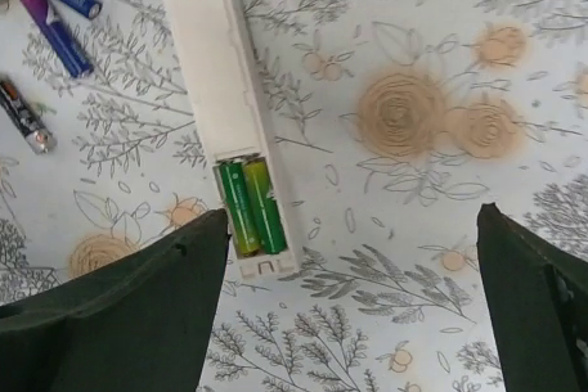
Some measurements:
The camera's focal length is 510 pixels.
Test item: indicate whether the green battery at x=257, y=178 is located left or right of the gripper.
left
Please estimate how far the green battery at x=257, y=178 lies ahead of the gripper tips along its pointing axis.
5.6 cm
